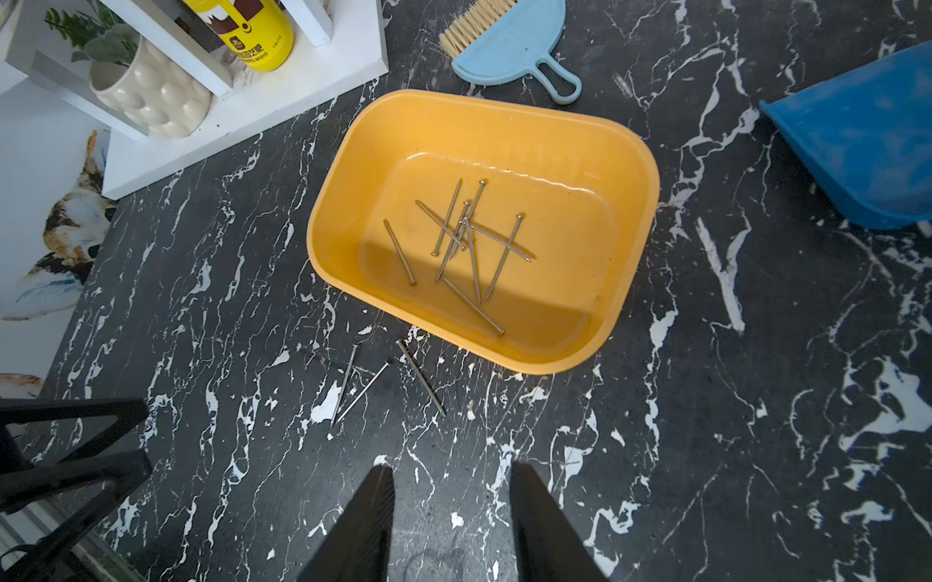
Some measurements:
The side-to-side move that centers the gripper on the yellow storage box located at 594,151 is 10 centimetres right.
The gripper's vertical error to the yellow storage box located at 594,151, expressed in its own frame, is 7 centimetres up.
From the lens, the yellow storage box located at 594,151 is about 23 centimetres away.
